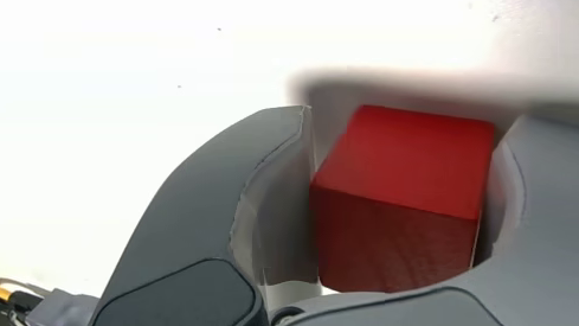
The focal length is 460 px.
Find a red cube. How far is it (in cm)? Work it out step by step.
Position in the image: (397, 189)
Endpoints: (311, 192), (478, 215)
Size in pixels = sqrt((478 - 311)^2 + (215 - 192)^2) = 169 px
Physical size: about 3.8 cm
Depth = focal length * physical size / size in pixels = 460 * 3.8 / 169 = 10.3 cm
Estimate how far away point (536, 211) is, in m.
0.073
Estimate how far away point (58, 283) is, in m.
0.353
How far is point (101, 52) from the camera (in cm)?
17.7
